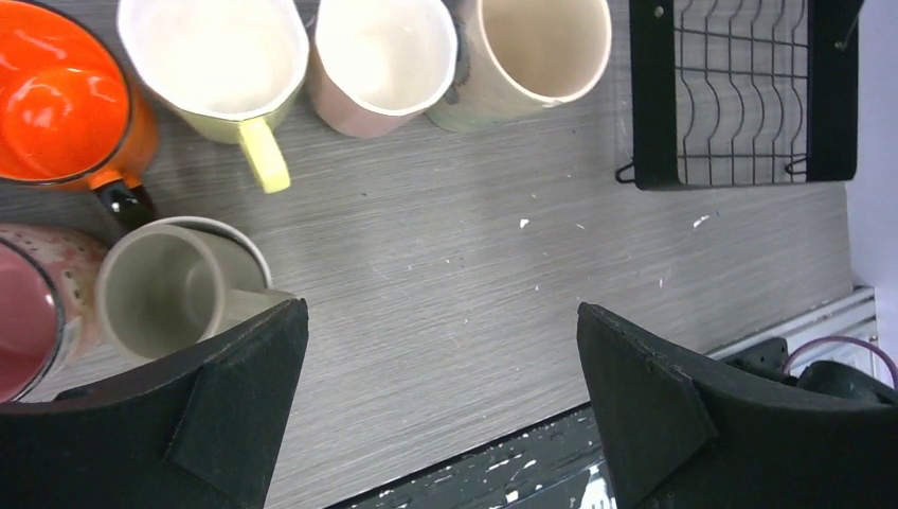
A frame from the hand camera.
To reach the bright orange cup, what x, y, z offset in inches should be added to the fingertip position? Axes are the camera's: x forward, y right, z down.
(5.4, -9.1, -3.7)

